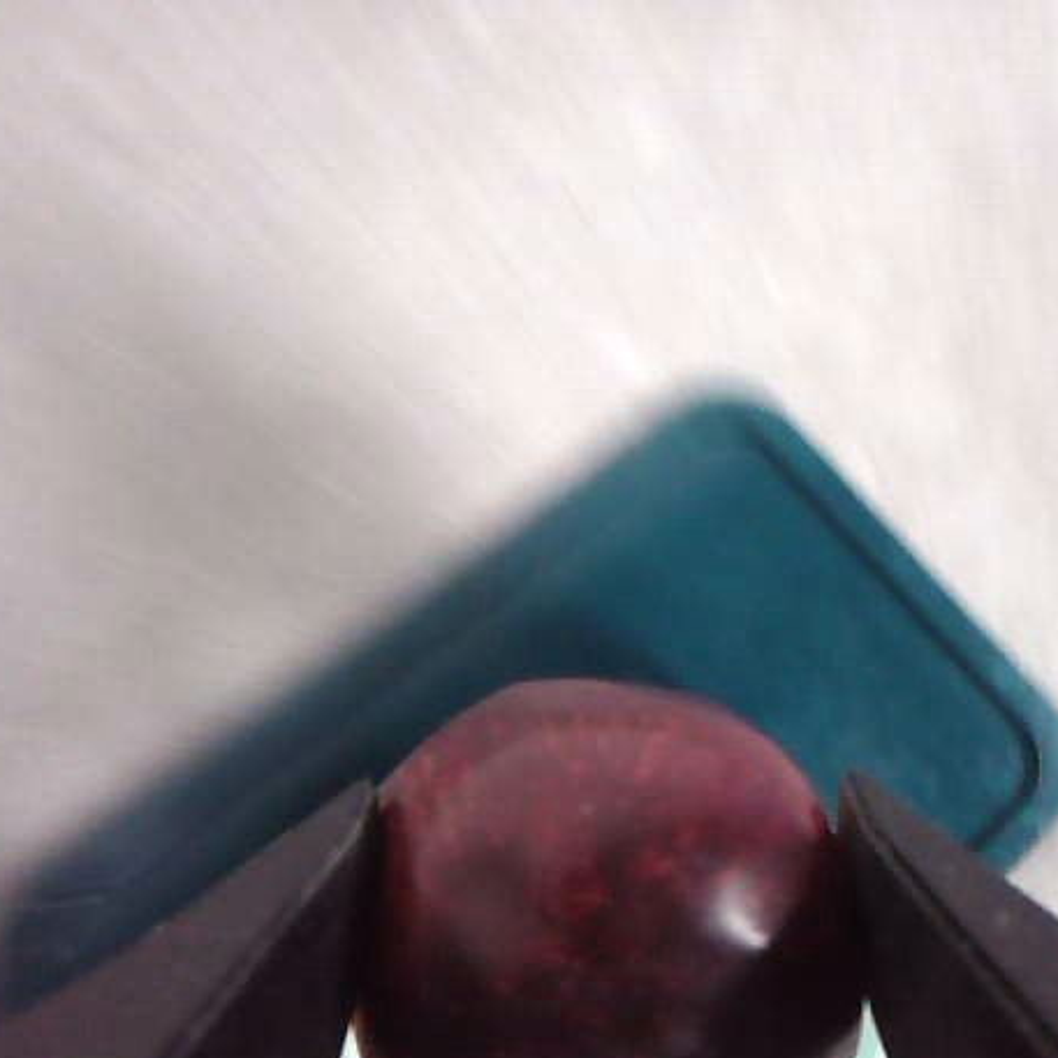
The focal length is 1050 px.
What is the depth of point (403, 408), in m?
0.32
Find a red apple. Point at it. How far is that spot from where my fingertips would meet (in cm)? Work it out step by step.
Where the fingertips would meet: pixel (623, 809), depth ≈ 12.3 cm
Red apple: pixel (614, 931), depth ≈ 10.0 cm
Forward = object depth − fingertip depth = 10.0 − 12.3 = -2.3 cm
Right of the fingertips ≈ -0.1 cm
Down from the fingertips ≈ 0.6 cm
Distance = √(forward² + right² + down²) = √((-2.3)² + (-0.1)² + 0.6²) = 2.4 cm
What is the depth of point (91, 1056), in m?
0.07
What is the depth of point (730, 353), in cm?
34.1
